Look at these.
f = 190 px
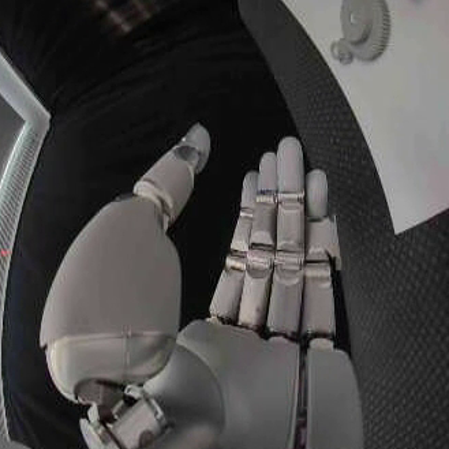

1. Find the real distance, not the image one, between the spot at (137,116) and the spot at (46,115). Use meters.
1.401 m.
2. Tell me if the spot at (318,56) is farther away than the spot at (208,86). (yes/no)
No.
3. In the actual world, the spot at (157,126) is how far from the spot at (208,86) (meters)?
0.336 m.
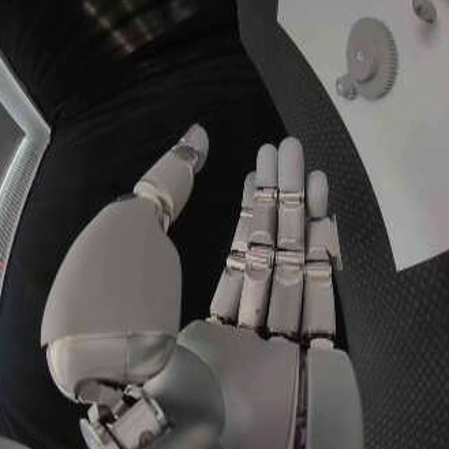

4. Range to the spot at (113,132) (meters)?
1.061 m.
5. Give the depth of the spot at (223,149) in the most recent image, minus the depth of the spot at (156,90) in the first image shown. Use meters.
-0.135 m.
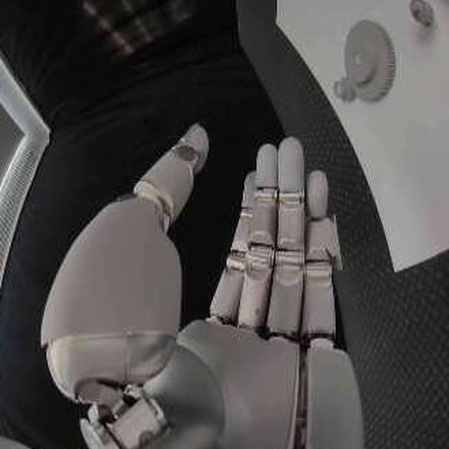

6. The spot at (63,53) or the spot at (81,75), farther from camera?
The spot at (81,75).
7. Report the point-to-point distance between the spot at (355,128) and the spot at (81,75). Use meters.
1.912 m.
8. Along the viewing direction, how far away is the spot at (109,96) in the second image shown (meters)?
1.248 m.
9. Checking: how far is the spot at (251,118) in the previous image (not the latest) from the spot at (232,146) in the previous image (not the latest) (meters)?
0.192 m.
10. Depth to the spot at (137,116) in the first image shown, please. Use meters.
0.969 m.
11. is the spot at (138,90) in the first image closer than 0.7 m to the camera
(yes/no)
No.
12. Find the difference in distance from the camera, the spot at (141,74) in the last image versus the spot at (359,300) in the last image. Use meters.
0.985 m.
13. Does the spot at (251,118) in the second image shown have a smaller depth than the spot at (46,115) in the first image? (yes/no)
Yes.
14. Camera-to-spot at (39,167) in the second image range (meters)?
1.133 m.
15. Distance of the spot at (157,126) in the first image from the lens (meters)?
0.909 m.
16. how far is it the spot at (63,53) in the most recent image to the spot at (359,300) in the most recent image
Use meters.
1.984 m.
